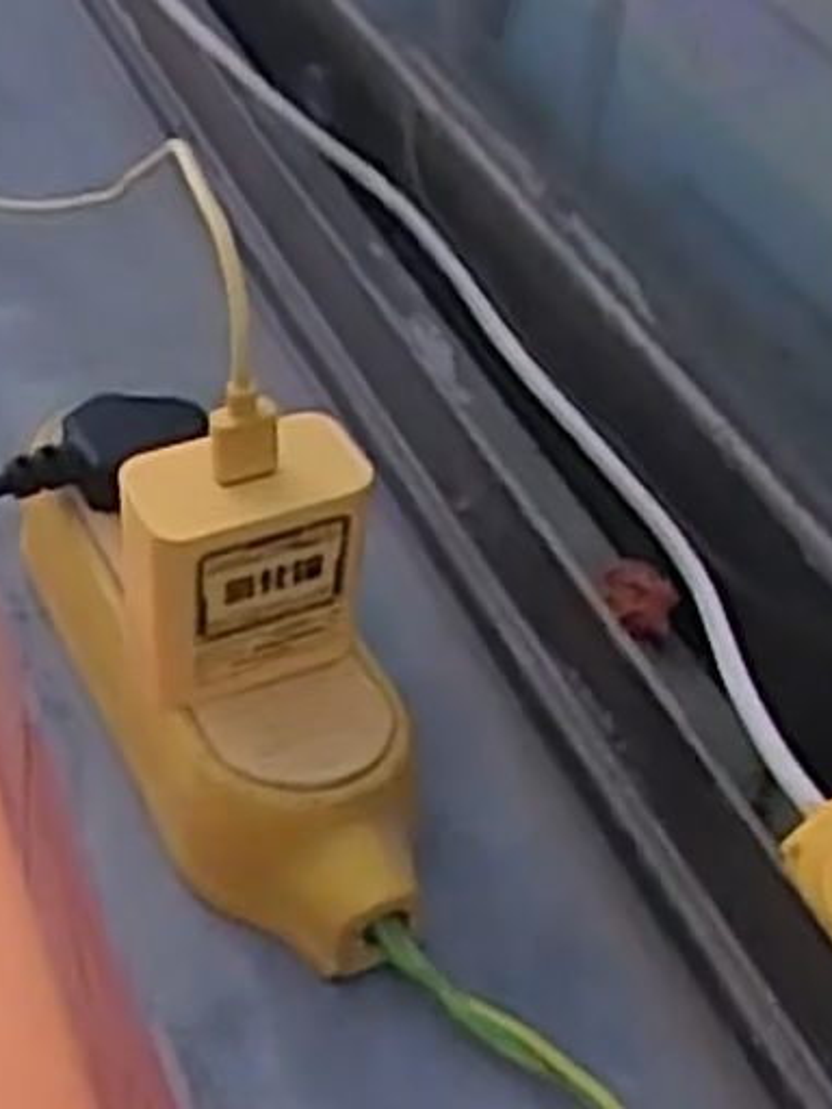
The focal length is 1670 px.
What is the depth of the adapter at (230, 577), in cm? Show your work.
Endpoints: (279, 417), (279, 679)
True size ≈ 5.7 cm
Size in the image = 679 - 417 = 262 px
Depth = focal length × true size / size in the image = 1670 × 5.7 / 262 = 36.3 cm
